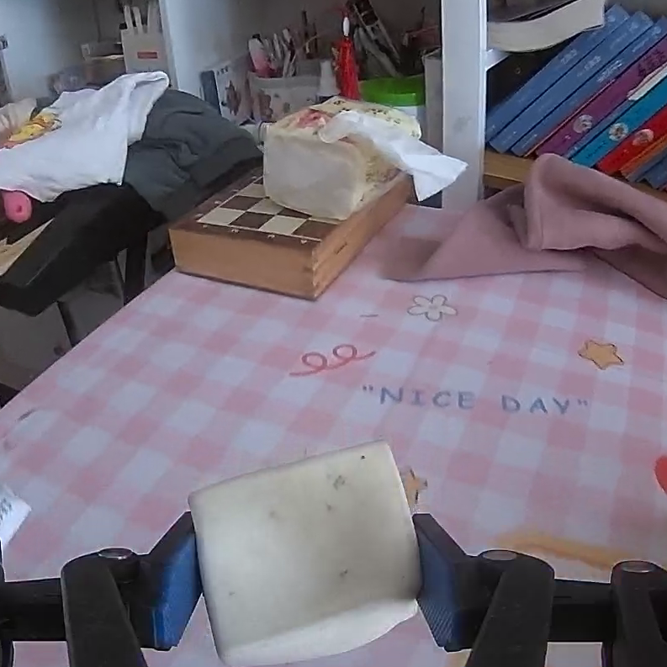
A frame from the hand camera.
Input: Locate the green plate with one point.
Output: Not in view
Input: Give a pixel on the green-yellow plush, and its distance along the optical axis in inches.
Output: No green-yellow plush in view
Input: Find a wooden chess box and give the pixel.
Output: <283, 240>
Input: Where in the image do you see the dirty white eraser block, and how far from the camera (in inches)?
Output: <309, 563>, 5.0 inches
